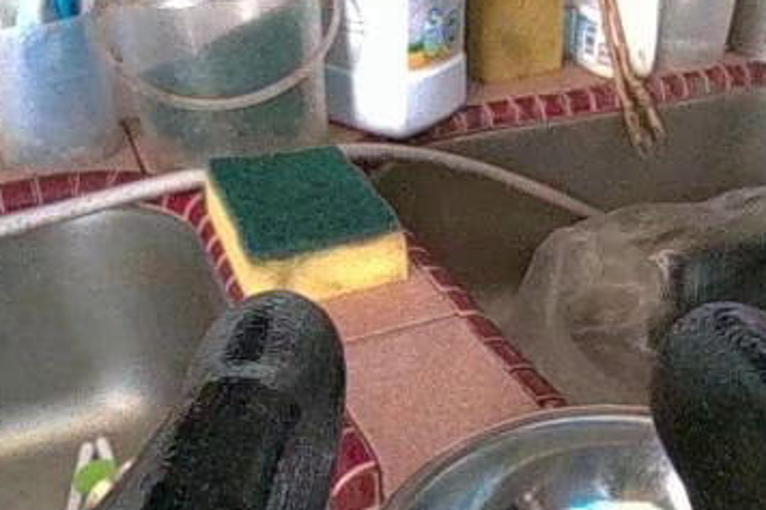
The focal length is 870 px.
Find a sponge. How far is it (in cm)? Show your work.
Location: (300, 220)
Edges: (218, 233), (393, 215)
Size in pixels = √((393 − 218)² + (233 − 215)²) = 176 px
Actual size ≈ 7.7 cm
Distance = focal length × actual size ÷ size in pixels = 870 × 7.7 ÷ 176 = 38.1 cm
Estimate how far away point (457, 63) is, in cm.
51.9
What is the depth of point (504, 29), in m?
0.574
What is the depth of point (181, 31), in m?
0.410
